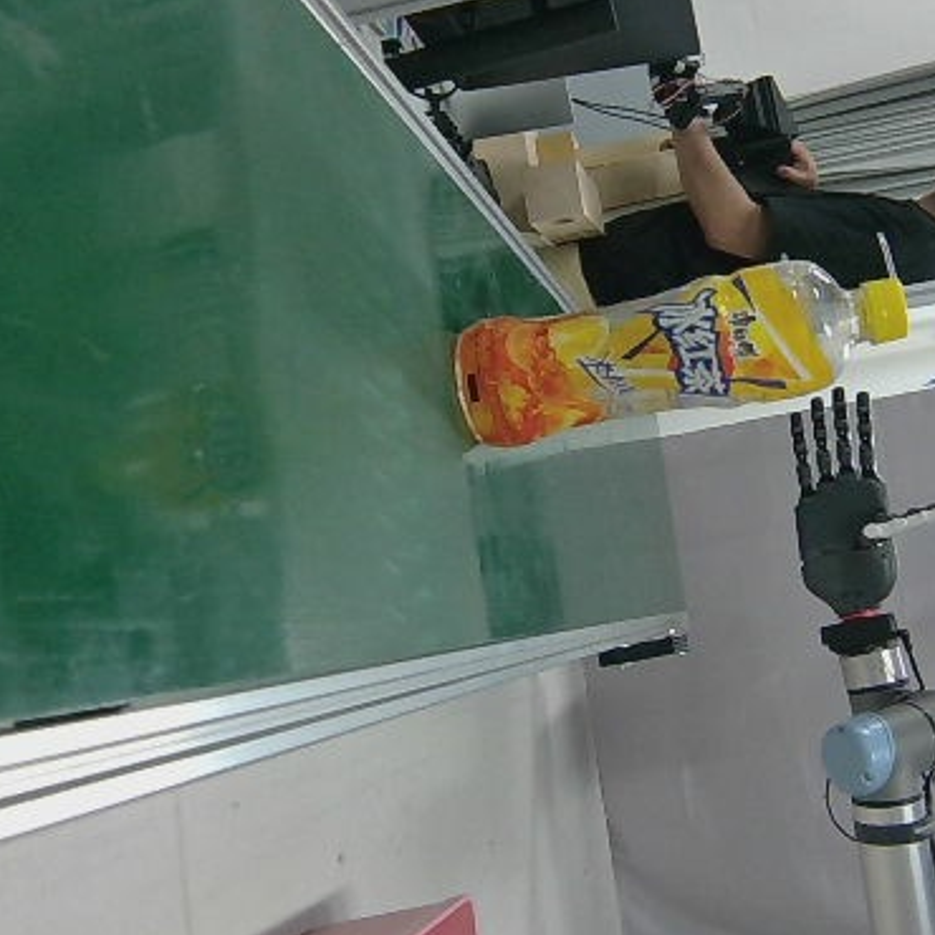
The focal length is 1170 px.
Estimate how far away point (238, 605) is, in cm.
29.9
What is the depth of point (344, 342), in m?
0.409
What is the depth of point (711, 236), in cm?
187.6
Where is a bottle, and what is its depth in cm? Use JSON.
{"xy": [772, 332], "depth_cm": 56.4}
